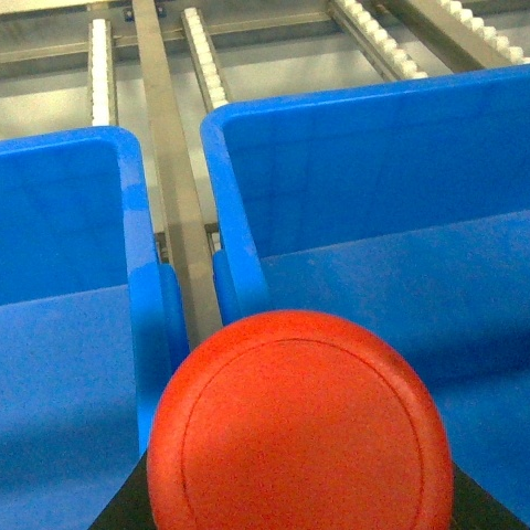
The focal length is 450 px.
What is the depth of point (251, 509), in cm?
6.1
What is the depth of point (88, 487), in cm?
30.9
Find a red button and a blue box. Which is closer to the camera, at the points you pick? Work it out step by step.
Red button: pixel (295, 422), depth: about 6.6 cm
Blue box: pixel (378, 170), depth: about 35.7 cm
Depths: 6.6 < 35.7
Answer: red button
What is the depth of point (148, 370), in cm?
18.5
